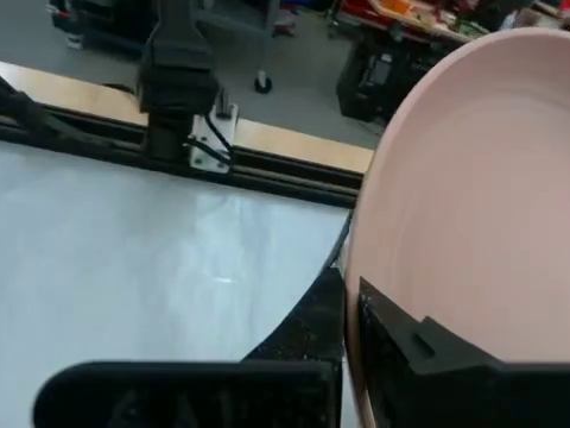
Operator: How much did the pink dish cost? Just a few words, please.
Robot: Can't tell from the photo.
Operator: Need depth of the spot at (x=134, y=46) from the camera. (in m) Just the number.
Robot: 2.272
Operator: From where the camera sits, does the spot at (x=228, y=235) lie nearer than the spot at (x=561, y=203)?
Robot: No.
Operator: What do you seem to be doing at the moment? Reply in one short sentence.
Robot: I seem to be holding a pink dish by its rim above a white table.
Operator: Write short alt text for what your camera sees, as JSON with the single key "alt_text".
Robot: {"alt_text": "A black gripper holding a pale pink dish by its rim over a white tabletop, with a cluttered workshop floor behind."}
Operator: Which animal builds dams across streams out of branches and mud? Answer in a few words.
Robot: The beaver.
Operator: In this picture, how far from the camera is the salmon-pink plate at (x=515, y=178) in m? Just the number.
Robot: 0.145
